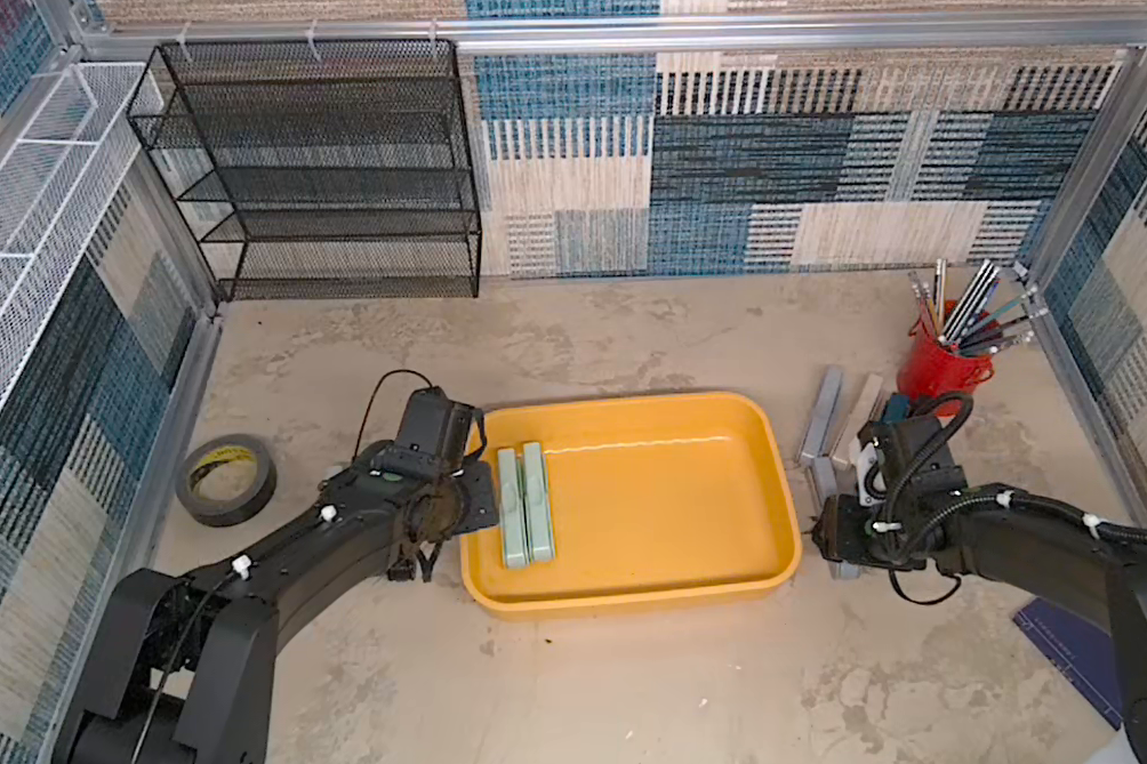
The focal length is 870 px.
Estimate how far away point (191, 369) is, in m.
1.200
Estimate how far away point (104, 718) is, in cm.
46.1
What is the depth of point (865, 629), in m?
0.909
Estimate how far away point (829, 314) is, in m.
1.199
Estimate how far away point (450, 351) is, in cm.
116.9
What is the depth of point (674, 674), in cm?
88.1
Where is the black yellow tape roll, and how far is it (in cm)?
(224, 483), 103.1 cm
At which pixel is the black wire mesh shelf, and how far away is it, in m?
(294, 168), 1.110 m
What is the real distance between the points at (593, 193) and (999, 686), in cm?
74.5
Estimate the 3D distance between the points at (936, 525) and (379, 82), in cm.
77.2
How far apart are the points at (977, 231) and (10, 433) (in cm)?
120.0
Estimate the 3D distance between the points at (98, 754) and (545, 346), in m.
0.768
